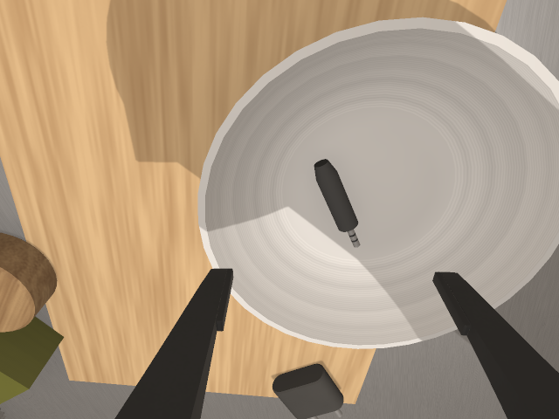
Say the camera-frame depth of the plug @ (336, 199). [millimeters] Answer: 162 millimeters
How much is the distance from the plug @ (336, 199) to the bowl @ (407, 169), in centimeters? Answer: 3.7 centimeters
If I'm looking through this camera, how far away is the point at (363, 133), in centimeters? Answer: 15.6 centimeters
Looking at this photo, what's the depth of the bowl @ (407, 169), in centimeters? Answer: 16.5 centimeters
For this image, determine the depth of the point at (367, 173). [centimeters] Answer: 16.6 centimeters
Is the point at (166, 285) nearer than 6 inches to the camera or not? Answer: No
